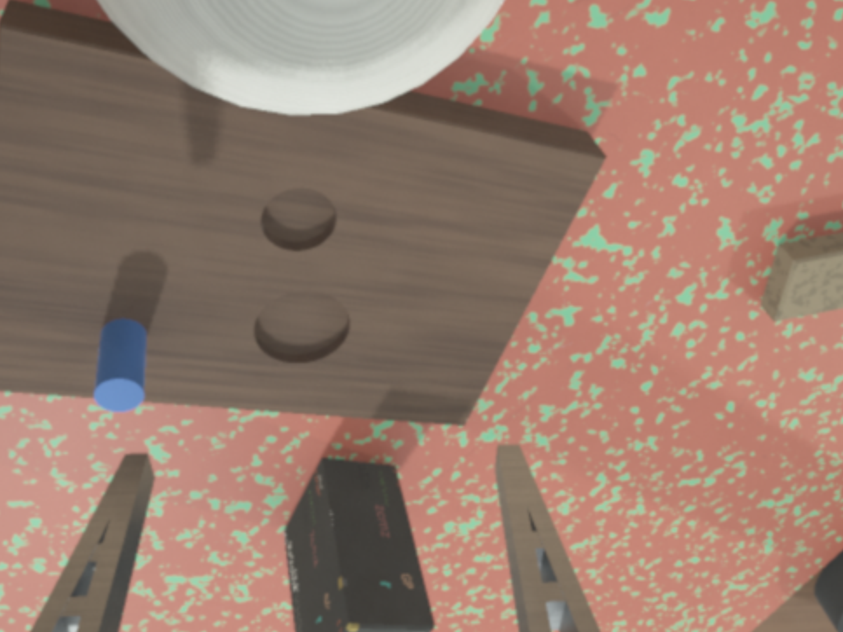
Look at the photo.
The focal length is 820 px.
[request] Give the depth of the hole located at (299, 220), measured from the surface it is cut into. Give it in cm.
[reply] 0.4
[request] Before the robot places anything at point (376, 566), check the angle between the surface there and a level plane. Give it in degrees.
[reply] 90
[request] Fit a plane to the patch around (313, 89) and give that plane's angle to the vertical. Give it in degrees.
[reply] 53
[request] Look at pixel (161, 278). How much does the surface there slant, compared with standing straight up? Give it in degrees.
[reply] 90
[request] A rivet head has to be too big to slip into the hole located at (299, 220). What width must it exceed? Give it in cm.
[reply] 1.6
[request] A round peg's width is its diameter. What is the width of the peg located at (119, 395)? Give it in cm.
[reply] 1.0
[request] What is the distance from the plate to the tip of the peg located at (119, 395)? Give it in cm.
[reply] 1.9
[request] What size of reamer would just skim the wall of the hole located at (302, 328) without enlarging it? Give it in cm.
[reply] 2.3
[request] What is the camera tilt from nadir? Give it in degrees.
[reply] 43
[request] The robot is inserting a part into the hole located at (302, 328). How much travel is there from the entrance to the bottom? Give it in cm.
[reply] 0.3
